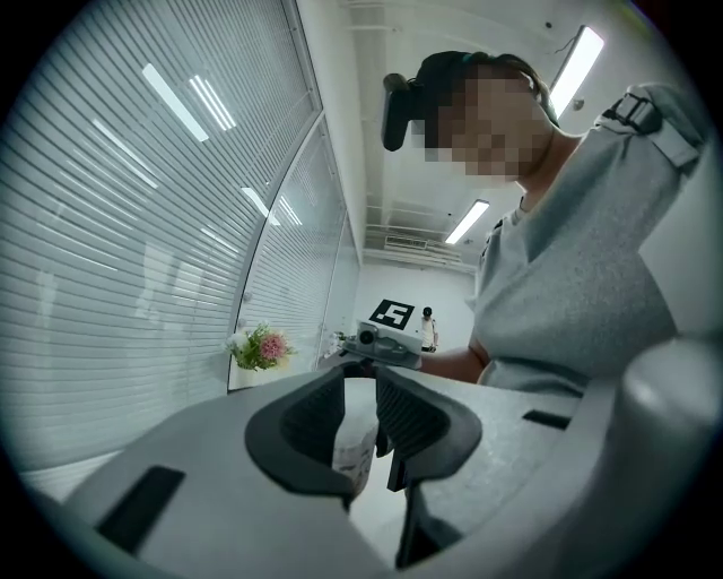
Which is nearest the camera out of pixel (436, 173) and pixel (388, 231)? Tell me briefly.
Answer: pixel (436, 173)
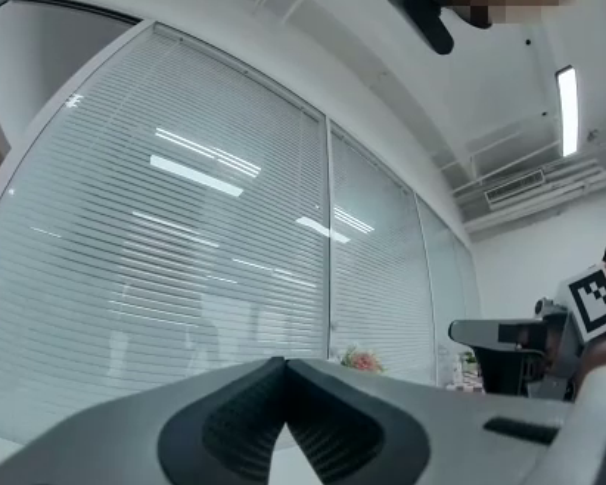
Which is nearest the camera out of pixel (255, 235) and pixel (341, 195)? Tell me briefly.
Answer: pixel (255, 235)
